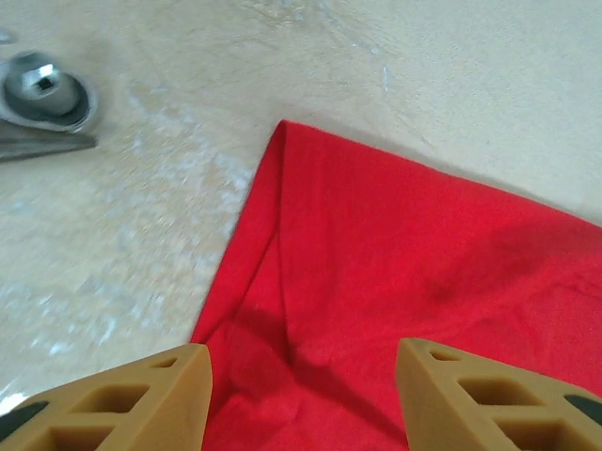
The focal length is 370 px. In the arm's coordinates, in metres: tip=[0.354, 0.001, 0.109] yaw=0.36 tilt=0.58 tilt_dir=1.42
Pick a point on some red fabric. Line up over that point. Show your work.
Red fabric: at (362, 248)
Spot straight below the gripper: (243, 300)
Gap right in the image: about 0.059 m
Gap up in the image: about 0.026 m
Image right, in the arm's axes = (cos(yaw), sin(yaw)) = (cos(0.36), sin(0.36)) = (0.936, 0.352)
Image up, in the arm's axes = (-sin(yaw), cos(yaw)) = (-0.352, 0.936)
Move = gap right * image right + gap up * image up = 0.059 * (0.936, 0.352) + 0.026 * (-0.352, 0.936) = (0.046, 0.045) m
Target = tip + move = (0.354, 0.001) + (0.046, 0.045) = (0.400, 0.046) m
Length of the move = sqrt(0.046^2 + 0.045^2) = 0.064 m
Lined up before the move (within 0.02 m)? 0.064 >= 0.02, so no
